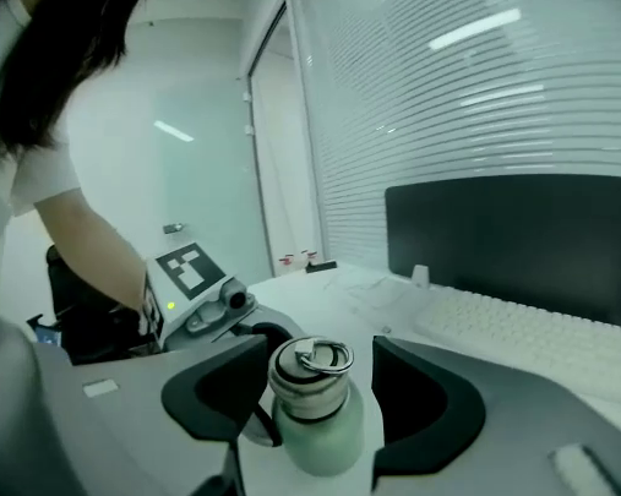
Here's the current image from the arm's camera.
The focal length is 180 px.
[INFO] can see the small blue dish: No.
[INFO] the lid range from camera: 0.1 meters.
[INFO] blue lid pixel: Not found.
